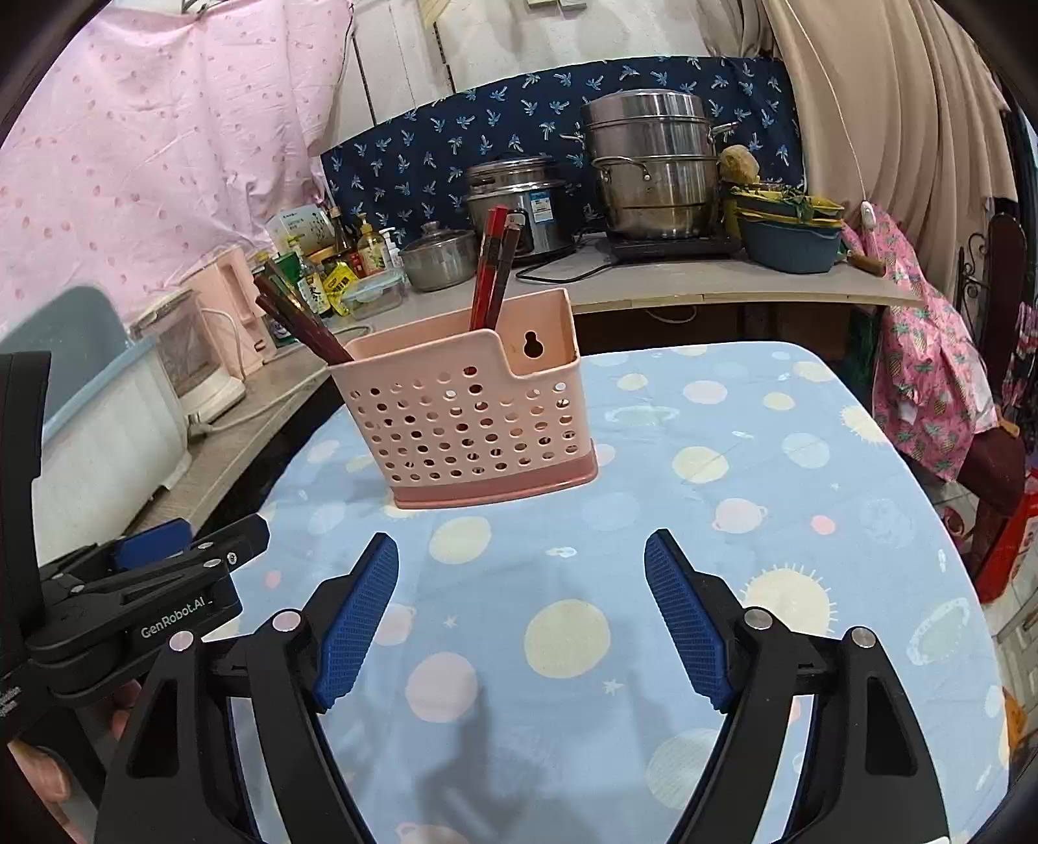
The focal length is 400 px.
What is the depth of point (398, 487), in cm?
34.8
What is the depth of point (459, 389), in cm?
28.0
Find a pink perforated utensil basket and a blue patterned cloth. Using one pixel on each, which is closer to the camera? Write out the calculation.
Pink perforated utensil basket: at (462, 417), depth ≈ 29.4 cm
Blue patterned cloth: at (524, 702), depth ≈ 19.4 cm
Depths: 19.4 < 29.4
Closer: blue patterned cloth
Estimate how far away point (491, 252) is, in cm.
22.6
